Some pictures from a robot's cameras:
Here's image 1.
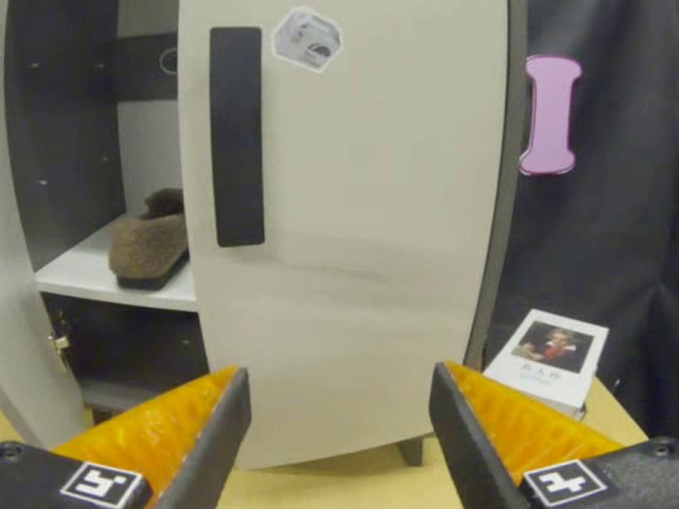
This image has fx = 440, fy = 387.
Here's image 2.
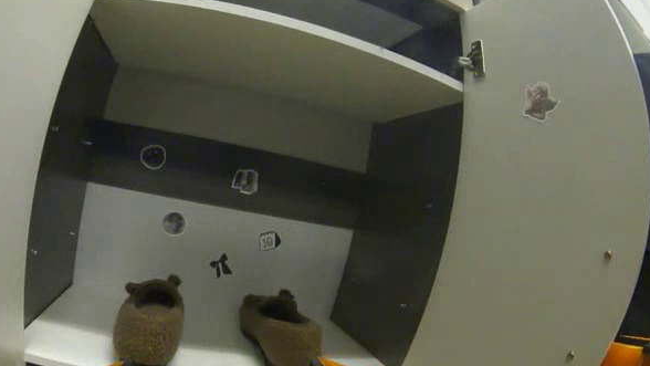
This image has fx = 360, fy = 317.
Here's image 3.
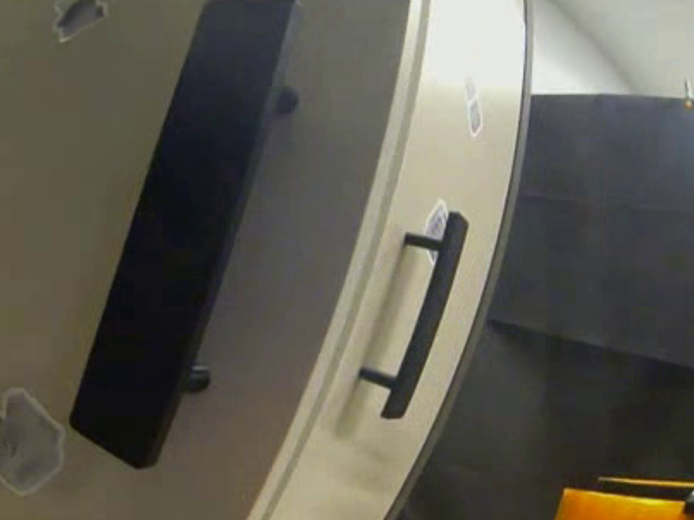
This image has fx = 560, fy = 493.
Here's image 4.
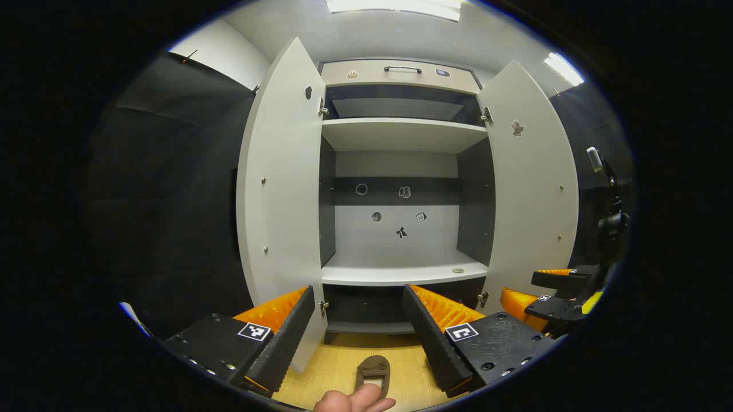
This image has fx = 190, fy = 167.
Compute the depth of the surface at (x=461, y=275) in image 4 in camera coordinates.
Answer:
Approximately 14.8 inches.
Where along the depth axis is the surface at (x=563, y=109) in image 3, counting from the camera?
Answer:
I'd say 56.3 inches.
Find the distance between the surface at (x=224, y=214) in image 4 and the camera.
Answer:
Roughly 27.9 inches.
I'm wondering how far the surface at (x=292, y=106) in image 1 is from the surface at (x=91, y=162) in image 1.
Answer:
Roughly 17.0 inches.
